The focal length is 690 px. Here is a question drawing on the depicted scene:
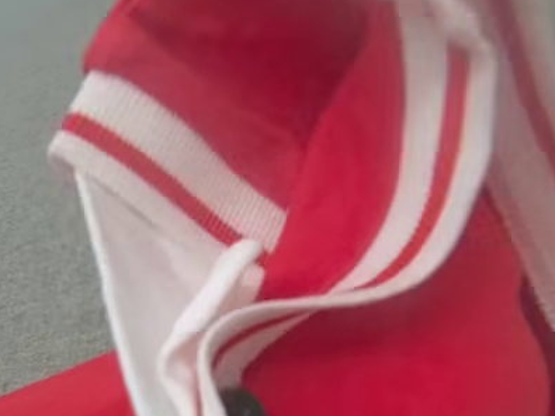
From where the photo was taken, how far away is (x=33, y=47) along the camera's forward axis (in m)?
0.41

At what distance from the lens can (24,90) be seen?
1.223 feet

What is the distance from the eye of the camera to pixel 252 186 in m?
0.12

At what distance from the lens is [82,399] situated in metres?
0.20

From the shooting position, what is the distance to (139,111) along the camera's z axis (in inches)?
4.47

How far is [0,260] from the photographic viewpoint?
280 millimetres

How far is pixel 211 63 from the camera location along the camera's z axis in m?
0.12

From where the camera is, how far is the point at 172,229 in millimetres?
112
